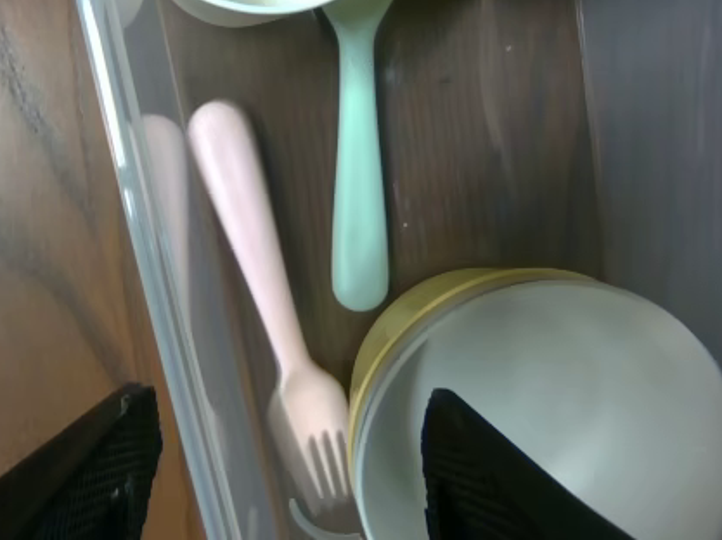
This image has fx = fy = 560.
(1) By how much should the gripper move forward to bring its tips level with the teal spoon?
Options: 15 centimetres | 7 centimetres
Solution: 15 centimetres
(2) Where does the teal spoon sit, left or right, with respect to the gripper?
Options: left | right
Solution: right
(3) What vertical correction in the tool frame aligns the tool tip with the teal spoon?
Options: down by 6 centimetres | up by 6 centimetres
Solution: up by 6 centimetres
